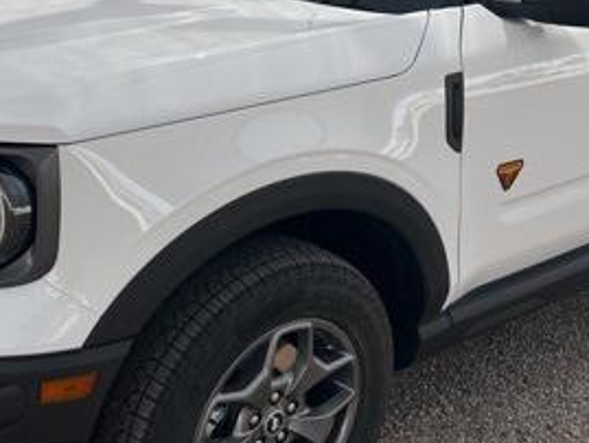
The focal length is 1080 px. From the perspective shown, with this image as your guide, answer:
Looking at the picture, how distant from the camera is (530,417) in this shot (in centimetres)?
330

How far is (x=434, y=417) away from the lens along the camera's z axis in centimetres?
325

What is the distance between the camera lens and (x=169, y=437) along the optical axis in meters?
2.23

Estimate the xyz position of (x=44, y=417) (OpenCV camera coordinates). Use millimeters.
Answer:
(-463, 361, 2037)

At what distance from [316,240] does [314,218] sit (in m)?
0.12

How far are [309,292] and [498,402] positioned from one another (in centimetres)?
121

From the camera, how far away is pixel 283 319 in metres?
2.36

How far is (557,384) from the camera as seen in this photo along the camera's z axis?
11.5ft

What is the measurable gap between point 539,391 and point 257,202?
5.25 feet

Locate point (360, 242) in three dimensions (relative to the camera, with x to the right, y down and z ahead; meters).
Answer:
(0.16, 0.05, 2.64)

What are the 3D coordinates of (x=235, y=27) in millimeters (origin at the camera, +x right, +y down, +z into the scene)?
(-130, -426, 2350)

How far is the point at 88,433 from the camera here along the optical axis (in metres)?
2.13

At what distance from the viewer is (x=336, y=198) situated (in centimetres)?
235

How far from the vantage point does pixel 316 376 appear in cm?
254

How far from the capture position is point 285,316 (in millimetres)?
2358

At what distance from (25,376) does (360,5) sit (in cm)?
118
